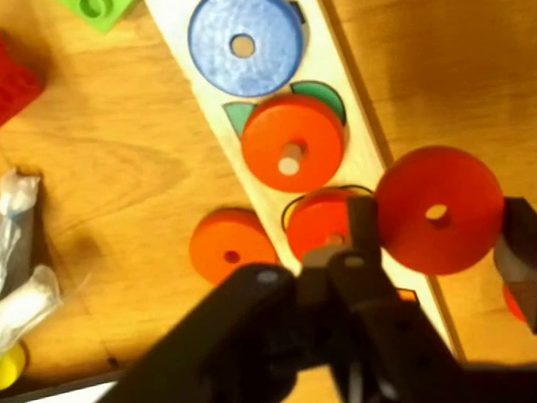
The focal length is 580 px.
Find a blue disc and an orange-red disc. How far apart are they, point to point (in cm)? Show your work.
Blue disc: pixel (218, 32), depth ≈ 18.0 cm
Orange-red disc: pixel (434, 179), depth ≈ 15.2 cm
Gap in the image plane ≈ 7.7 cm
Depth gap = 18.0 - 15.2 = 2.8 cm
Straight-line distance = sqrt(gap in the image plane^2 + depth gap^2) = sqrt(7.7^2 + 2.8^2) = 8.2 cm
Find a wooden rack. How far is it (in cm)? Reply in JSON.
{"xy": [322, 51], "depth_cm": 19.3}
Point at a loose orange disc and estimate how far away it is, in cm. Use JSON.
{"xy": [227, 234], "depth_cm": 23.3}
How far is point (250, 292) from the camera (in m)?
0.11
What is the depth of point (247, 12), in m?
0.18
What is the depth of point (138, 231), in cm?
25.1
